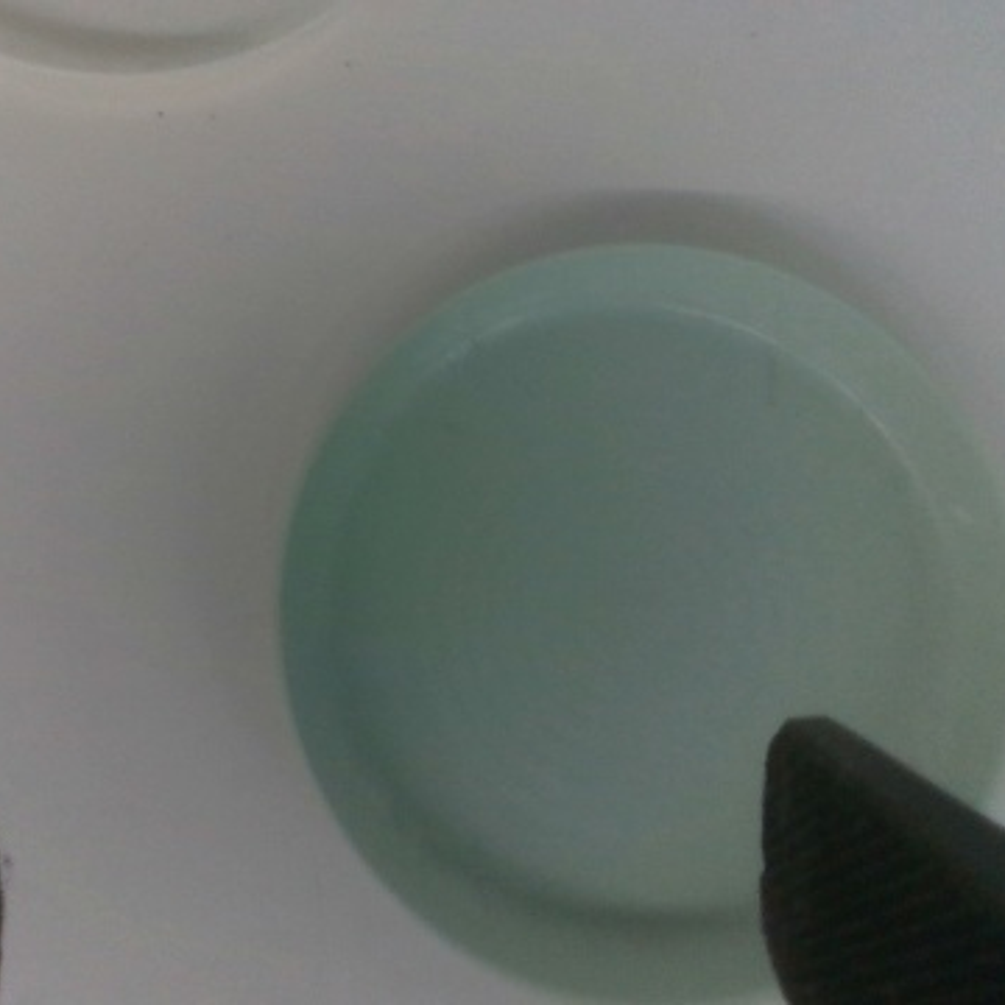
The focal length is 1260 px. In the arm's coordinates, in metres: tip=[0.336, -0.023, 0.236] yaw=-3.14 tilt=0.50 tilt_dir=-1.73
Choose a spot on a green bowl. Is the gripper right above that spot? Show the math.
Green bowl: at (378, 760)
Going straight down, the gripper lands at: (302, 733)
Error right in the picture ≈ 0.019 m
Error up in the picture ≈ -0.008 m
Picture right, in the arm's axes = (cos(yaw), sin(yaw)) = (cos(-3.14), sin(-3.14)) = (-1.000, -0.002)
Picture up, in the arm's axes = (-sin(yaw), cos(yaw)) = (0.002, -1.000)
Move = error right × picture right + error up × picture up = 0.019 × (-1.000, -0.002) + (-0.008) × (0.002, -1.000) = (-0.019, 0.008) m
Target = tip + move = (0.336, -0.023) + (-0.019, 0.008) = (0.317, -0.015) m
Distance to move = √((-0.019)² + 0.008²) = 0.021 m
Lined up (within 0.02 m)? 0.021 ≥ 0.02, so no
